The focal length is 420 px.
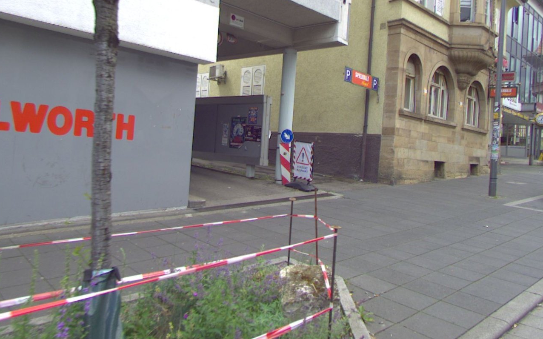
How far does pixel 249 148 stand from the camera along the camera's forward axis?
11375 millimetres

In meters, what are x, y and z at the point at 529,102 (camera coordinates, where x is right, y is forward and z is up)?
(16.57, 28.62, 4.24)

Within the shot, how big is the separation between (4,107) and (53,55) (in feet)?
3.14

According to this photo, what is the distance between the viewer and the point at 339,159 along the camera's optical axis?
44.5 feet

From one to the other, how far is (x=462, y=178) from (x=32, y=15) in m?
13.6

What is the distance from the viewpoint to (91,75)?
5967 mm

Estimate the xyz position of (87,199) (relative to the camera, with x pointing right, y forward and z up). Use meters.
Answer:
(-2.72, 6.10, -0.43)

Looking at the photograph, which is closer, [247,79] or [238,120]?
[238,120]

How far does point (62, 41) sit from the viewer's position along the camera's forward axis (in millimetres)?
5596

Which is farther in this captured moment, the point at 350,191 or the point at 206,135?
the point at 206,135

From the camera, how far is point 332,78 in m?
13.8

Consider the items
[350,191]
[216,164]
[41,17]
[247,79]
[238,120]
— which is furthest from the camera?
[247,79]

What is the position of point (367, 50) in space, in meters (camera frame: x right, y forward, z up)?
(2.94, 12.96, 3.49)

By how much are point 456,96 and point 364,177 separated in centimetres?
504

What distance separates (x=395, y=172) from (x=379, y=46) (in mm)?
3626

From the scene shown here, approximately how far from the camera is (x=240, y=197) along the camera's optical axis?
855 centimetres

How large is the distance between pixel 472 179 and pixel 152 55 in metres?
11.7

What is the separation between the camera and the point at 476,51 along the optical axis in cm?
1439

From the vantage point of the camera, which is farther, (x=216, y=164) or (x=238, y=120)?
(x=216, y=164)

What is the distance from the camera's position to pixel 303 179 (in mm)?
11499

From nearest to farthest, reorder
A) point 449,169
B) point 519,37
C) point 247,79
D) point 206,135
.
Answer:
point 206,135
point 449,169
point 247,79
point 519,37

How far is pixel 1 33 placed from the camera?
505 centimetres

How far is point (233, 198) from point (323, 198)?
6.62ft
